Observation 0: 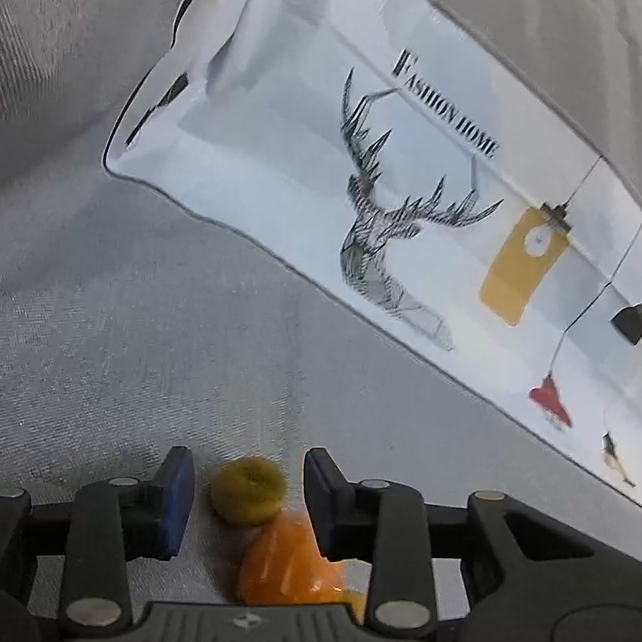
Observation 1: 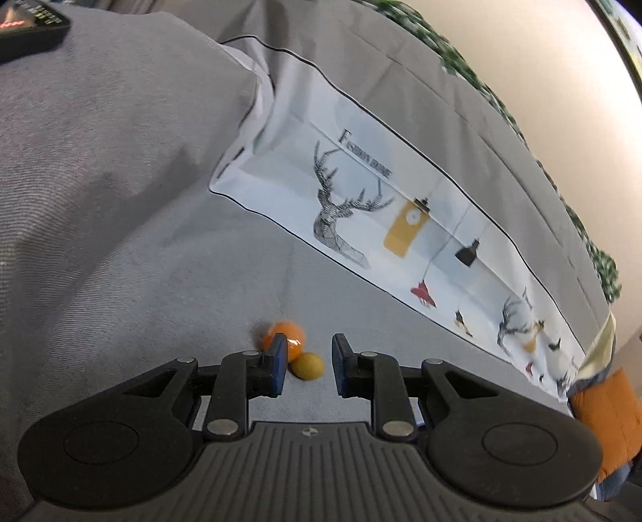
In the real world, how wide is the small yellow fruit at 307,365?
2.9 cm
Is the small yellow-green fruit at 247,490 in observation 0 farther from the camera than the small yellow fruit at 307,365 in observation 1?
no
